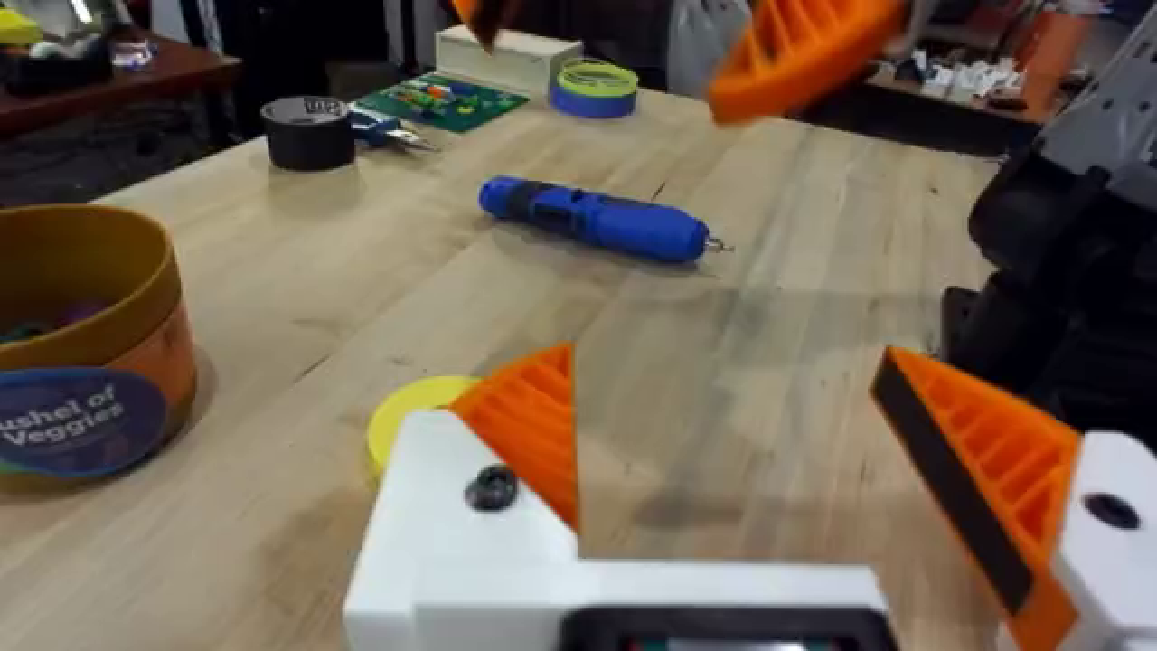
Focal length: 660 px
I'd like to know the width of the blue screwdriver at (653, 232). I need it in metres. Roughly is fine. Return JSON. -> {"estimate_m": 0.04}
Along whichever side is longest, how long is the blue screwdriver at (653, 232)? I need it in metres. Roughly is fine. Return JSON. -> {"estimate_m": 0.23}
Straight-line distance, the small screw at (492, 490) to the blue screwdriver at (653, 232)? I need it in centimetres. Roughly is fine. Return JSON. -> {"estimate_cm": 44}
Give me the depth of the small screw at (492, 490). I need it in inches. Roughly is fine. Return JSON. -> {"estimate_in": 5}
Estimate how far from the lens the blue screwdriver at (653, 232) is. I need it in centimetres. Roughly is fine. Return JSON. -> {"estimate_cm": 54}
